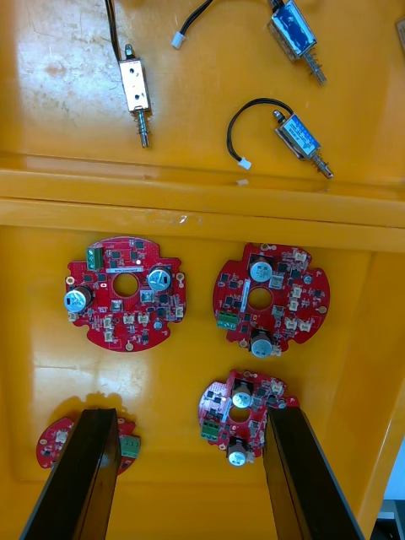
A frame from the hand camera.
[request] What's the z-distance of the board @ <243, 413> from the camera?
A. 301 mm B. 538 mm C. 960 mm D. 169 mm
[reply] A
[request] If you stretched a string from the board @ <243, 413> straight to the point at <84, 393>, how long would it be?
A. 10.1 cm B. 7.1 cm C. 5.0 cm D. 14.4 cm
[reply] D
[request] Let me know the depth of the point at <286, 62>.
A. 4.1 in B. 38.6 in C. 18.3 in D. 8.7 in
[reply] D
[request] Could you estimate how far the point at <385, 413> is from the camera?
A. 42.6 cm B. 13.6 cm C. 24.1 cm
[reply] C
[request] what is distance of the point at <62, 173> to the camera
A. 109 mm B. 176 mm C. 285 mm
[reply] B
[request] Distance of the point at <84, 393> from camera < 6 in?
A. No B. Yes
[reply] A
